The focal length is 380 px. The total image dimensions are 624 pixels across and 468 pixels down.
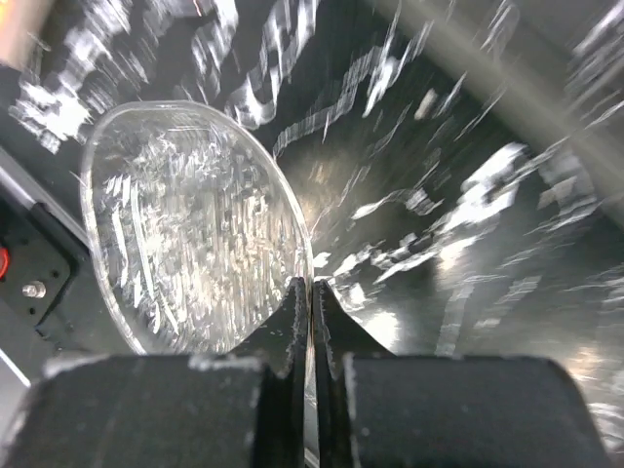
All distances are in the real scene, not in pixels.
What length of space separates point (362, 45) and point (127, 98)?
184 millimetres

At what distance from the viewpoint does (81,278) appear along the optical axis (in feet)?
1.01

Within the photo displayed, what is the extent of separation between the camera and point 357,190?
0.825 ft

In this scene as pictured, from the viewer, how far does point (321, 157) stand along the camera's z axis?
257mm

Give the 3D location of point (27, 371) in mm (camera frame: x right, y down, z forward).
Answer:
(-244, 113, 320)

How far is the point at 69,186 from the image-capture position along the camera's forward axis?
0.31 metres

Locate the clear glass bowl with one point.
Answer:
(185, 224)

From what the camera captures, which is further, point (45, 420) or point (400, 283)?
point (400, 283)

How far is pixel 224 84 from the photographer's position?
274 millimetres

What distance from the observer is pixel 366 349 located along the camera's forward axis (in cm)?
8.1

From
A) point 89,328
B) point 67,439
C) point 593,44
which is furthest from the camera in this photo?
point 89,328

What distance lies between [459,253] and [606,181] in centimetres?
9.0

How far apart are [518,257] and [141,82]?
11.59 inches

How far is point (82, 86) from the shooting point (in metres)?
0.30

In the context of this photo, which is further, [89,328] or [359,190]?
[89,328]

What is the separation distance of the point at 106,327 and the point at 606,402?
13.60 inches

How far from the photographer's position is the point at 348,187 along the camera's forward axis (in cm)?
25.3

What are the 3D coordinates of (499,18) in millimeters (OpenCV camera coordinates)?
(111, -133, 228)
